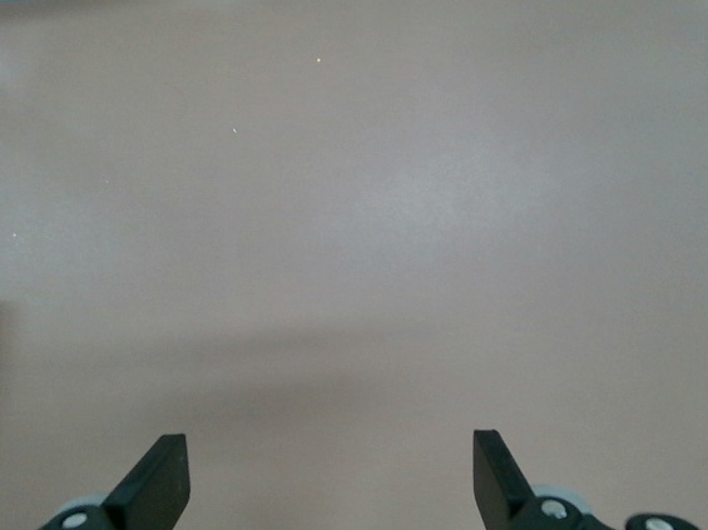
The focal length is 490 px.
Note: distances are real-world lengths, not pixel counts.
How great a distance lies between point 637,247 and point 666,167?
118 mm

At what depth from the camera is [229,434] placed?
0.695m

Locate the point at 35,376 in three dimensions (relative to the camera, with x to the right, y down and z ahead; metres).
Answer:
(-0.460, 0.161, 0.705)

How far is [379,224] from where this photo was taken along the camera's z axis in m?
0.679

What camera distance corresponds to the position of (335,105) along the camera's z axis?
67.7 centimetres

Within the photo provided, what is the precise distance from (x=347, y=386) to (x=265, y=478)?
7.03 inches

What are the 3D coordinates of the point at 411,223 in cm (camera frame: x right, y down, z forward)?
(8.1, -5.8, 67.7)

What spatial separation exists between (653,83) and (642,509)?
0.599m

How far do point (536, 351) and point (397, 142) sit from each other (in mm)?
352

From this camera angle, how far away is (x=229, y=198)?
27.03 inches

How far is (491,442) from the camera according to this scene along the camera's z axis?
136 mm

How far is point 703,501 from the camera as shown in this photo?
0.670 m

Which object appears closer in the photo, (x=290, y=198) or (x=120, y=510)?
(x=120, y=510)

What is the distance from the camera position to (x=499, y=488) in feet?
0.388

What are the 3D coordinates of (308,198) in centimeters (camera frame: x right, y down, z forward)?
(-6.3, -9.3, 68.2)

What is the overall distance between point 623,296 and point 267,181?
1.719 ft

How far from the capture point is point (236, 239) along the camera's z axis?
0.688 metres

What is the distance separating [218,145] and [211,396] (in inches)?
14.01

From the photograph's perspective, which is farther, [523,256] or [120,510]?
[523,256]

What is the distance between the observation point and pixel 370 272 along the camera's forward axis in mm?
681
